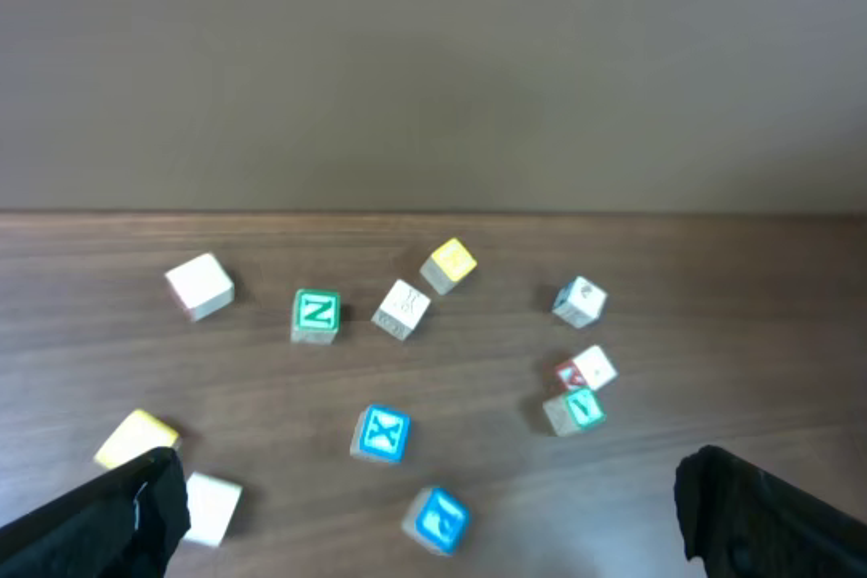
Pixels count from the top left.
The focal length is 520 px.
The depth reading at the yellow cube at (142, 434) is twelve inches.
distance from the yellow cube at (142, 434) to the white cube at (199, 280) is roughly four inches
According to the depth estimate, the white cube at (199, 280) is fourteen inches from the camera.
